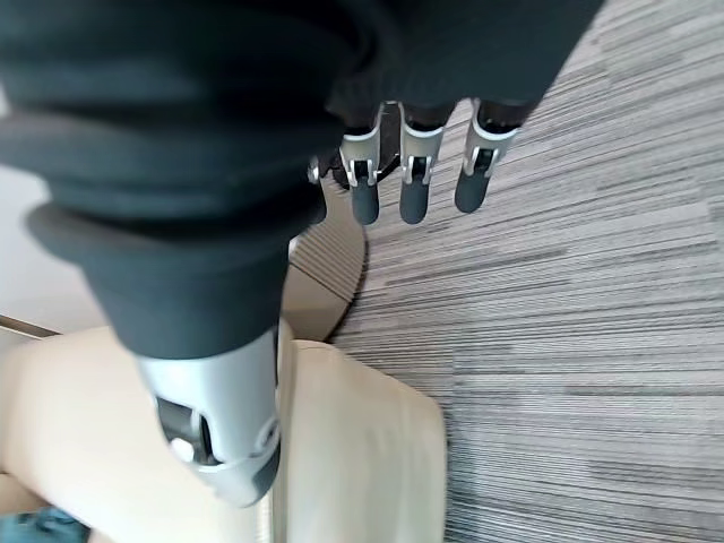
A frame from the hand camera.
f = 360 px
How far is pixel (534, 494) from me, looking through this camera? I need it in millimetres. 551 millimetres or so.
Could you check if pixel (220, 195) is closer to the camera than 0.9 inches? no
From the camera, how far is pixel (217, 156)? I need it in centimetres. Depth: 4.1 centimetres.
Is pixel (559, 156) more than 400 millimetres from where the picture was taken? yes
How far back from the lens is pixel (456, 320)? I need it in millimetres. Close to 734 millimetres.
